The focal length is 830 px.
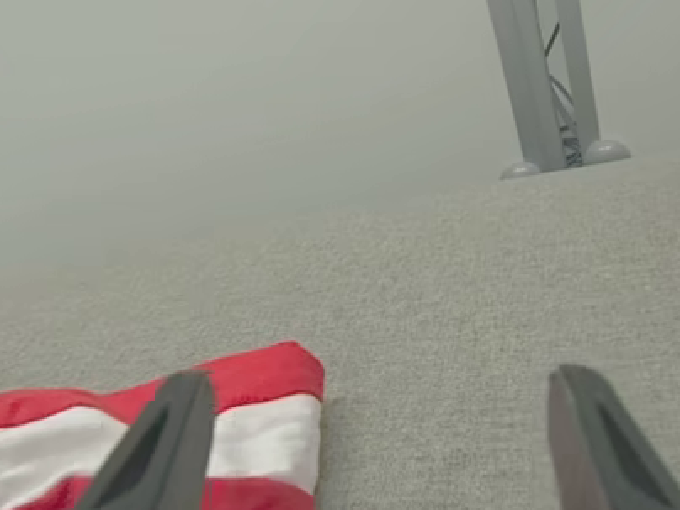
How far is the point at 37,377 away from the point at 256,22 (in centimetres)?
40.8

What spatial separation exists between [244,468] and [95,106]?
2.023 feet

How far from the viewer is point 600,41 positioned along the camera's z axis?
656mm

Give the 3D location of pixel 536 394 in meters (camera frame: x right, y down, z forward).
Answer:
(0.060, 0.044, 0.254)

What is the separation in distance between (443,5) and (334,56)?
0.099 metres

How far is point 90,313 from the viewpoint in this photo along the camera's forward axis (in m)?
0.420

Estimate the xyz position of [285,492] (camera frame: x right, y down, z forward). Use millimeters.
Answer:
(-15, 63, 214)

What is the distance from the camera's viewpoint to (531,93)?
683 millimetres

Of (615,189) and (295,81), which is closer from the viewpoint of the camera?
(615,189)

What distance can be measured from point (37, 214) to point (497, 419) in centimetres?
70.1

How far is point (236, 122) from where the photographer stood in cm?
74.3

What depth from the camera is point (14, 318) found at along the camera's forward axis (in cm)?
45.1

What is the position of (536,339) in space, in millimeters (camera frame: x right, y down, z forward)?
(66, 29, 280)

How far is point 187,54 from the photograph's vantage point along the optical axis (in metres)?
0.721

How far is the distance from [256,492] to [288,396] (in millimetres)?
39

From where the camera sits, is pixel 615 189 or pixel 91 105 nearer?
pixel 615 189

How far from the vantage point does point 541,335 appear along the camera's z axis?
0.921ft

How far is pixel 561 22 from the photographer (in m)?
0.655

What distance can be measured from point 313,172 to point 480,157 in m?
0.150

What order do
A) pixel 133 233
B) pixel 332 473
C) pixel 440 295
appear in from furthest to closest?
pixel 133 233
pixel 440 295
pixel 332 473

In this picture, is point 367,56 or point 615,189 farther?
point 367,56

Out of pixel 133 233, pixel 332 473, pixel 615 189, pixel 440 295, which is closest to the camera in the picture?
pixel 332 473

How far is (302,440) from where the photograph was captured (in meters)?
0.228
